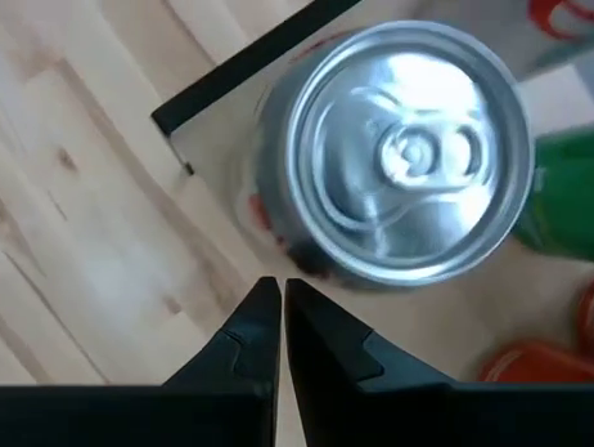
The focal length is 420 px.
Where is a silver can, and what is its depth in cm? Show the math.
Location: (395, 161)
Endpoints: (357, 32), (428, 283)
Apparent size = sqrt((428 - 357)^2 + (283 - 32)^2) = 261 px
Real size: about 5.5 cm
Distance from the camera = focal length * real size / apparent size = 420 * 5.5 / 261 = 8.9 cm
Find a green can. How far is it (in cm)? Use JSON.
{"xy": [592, 219], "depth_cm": 16.6}
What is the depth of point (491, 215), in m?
0.090
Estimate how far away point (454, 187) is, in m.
0.090
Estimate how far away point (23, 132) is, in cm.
33.0
